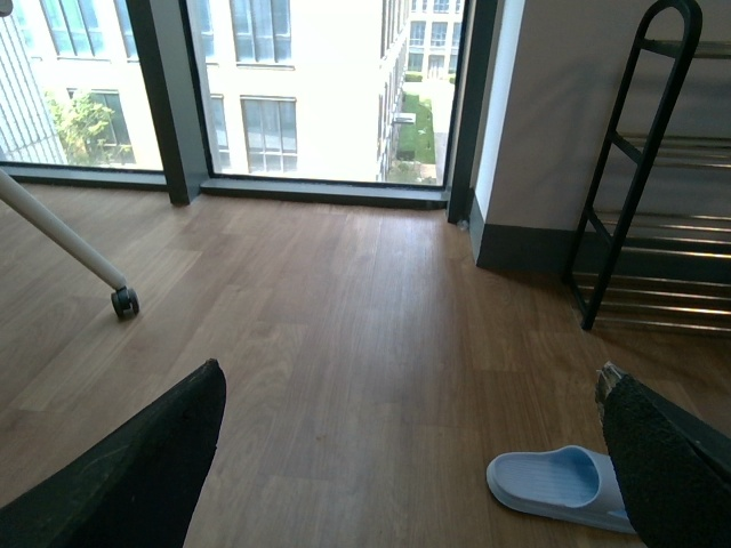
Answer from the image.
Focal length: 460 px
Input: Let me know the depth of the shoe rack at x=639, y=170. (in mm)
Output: 697 mm
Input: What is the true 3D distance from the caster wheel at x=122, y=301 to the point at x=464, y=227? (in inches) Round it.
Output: 34 in
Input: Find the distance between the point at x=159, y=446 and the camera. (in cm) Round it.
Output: 7 cm
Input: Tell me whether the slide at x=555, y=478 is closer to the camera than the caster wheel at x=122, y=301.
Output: Yes
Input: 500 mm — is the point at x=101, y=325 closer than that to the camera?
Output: No
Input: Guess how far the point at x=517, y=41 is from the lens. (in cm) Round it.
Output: 83 cm
